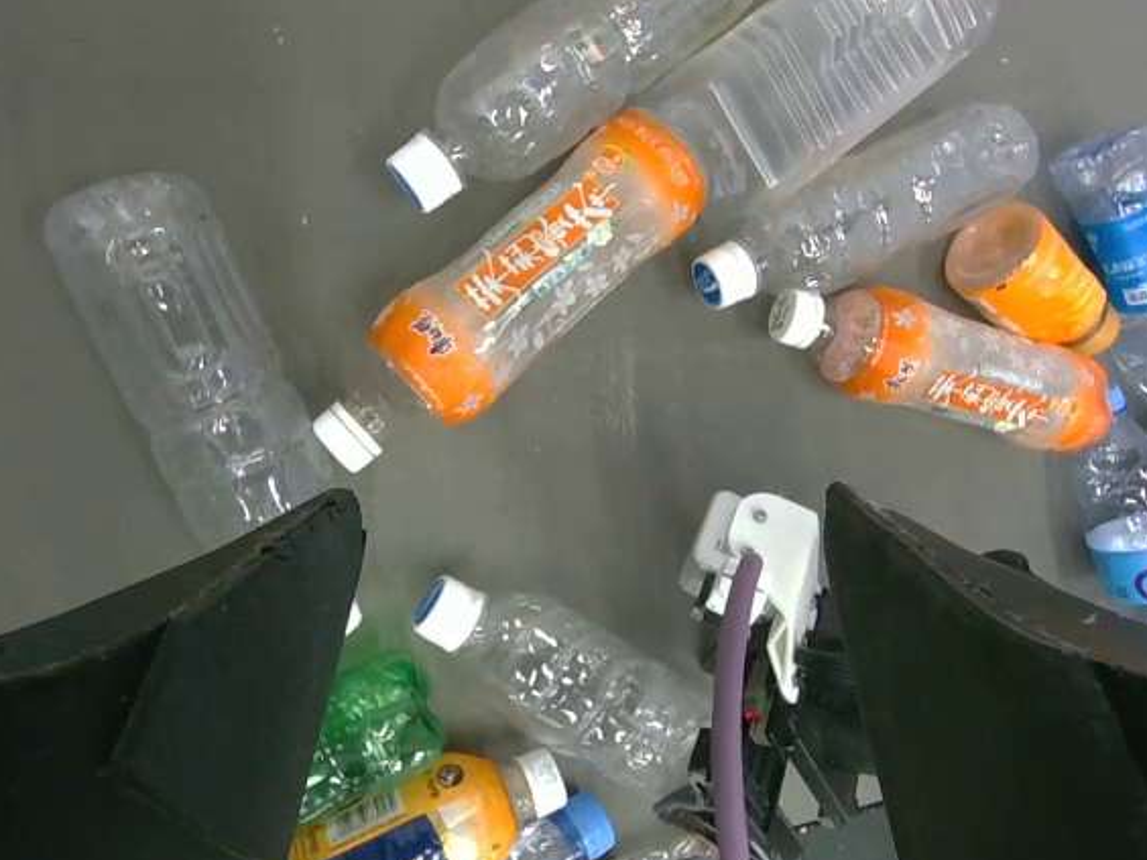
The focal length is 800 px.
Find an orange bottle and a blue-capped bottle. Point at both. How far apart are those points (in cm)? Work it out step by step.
Orange bottle: at (887, 346), depth ≈ 42.2 cm
Blue-capped bottle: at (1135, 513), depth ≈ 50.7 cm
Gap across the image ≈ 21.9 cm
Depth gap = 50.7 - 42.2 = 8.5 cm
Distance = √(gap across the image² + depth gap²) = √(21.9² + 8.5²) = 23.5 cm
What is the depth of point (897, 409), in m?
0.495
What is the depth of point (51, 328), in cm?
34.7
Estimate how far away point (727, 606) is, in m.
0.299
